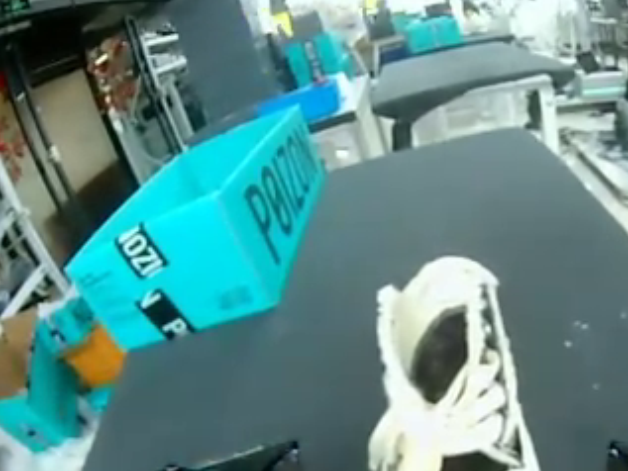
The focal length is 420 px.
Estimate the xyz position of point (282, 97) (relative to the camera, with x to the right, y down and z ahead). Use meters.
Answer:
(-0.151, -0.538, 1.601)

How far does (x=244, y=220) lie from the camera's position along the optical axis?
472 millimetres

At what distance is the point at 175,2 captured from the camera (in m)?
1.667

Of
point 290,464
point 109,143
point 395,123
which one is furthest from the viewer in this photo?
point 109,143

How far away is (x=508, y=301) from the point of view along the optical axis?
0.349 m

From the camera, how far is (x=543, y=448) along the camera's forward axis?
21.8cm

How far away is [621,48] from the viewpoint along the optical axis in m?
2.705

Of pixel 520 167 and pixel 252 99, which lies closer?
pixel 520 167

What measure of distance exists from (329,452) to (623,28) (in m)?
3.955

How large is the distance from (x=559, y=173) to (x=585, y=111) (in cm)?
285.2

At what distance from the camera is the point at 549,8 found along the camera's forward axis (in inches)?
122.92

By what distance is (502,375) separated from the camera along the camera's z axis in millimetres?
202

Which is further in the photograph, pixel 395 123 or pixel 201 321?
pixel 395 123

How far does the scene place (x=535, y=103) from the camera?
1.278m

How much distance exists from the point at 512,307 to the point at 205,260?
333mm

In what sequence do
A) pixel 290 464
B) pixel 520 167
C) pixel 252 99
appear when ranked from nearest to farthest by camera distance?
1. pixel 290 464
2. pixel 520 167
3. pixel 252 99

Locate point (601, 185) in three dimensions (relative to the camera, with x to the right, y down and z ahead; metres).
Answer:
(1.387, -0.305, 1.720)

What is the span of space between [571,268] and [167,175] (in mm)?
718

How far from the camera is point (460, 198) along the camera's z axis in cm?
55.1

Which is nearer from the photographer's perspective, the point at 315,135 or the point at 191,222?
the point at 191,222

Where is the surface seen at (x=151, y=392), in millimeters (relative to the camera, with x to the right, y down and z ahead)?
(-212, 176, 465)

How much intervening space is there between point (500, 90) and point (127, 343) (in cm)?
126.5

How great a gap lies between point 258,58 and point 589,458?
1.881 meters
